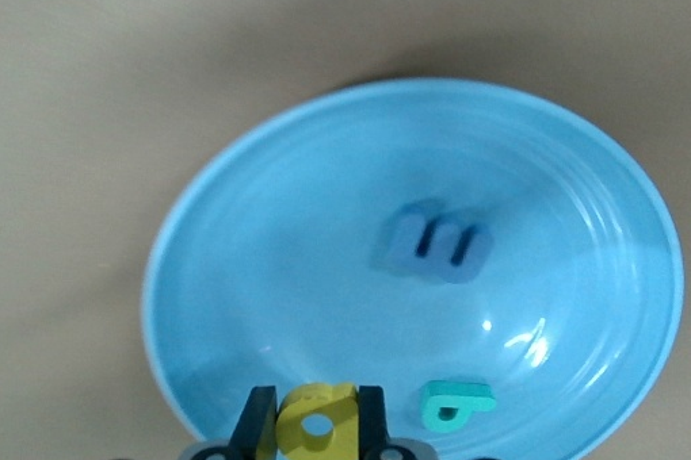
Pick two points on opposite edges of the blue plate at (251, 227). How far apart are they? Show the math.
Actual size: about 18.6 cm
Edges: (158, 238), (682, 304)
Size in the image = sqrt((682 - 158)^2 + (304 - 238)^2) = 528 px
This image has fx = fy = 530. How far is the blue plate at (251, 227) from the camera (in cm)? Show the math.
Distance = focal length * actual size / size in the image = 530 * 18.6 / 528 = 18.7 cm
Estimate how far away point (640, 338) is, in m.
0.203
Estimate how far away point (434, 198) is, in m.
0.195
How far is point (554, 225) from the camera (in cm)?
19.9
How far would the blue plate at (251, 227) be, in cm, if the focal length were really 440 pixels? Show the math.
Distance = focal length * actual size / size in the image = 440 * 18.6 / 528 = 15.5 cm
